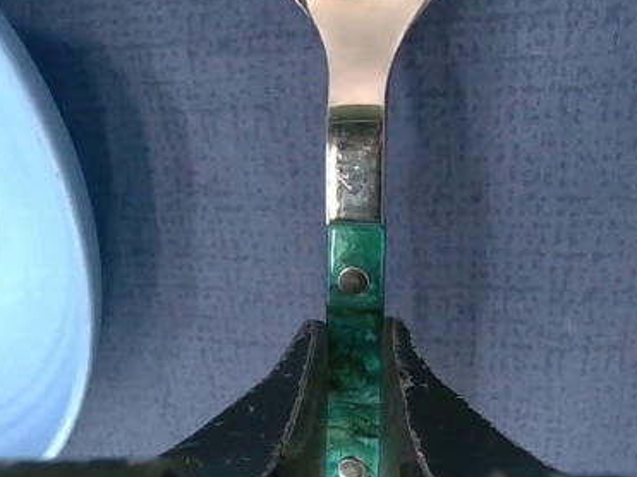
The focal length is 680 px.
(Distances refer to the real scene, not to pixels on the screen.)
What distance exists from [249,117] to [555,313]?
0.086 meters

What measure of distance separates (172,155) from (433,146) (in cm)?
6.4

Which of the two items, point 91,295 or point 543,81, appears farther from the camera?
point 91,295

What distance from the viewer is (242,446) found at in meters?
0.082

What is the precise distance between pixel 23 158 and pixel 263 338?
0.076 metres

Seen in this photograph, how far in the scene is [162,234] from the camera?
7.01 inches

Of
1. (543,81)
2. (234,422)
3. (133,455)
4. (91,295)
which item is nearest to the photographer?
(234,422)

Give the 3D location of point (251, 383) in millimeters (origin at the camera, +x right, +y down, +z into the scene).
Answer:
(-18, 40, 188)

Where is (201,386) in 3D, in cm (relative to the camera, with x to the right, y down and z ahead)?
(-3.3, 4.2, 19.4)

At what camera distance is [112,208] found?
179 millimetres

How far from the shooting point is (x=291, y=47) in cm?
15.0

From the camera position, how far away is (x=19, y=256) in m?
0.190

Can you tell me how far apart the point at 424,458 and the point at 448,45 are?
9.3 cm

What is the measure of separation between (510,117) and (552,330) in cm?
5.3

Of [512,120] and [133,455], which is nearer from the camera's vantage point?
[512,120]

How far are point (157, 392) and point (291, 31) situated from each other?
0.111m

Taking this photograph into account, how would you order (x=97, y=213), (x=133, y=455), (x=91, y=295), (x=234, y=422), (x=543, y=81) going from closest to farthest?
(x=234, y=422), (x=543, y=81), (x=91, y=295), (x=97, y=213), (x=133, y=455)

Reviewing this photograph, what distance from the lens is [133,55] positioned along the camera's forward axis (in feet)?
0.530

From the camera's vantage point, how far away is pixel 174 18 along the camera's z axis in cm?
15.5

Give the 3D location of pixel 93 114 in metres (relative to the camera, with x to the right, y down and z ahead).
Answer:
(-0.055, -0.031, 0.170)

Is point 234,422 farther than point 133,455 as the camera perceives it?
No

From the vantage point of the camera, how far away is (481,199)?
151mm

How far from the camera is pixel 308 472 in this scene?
72 millimetres
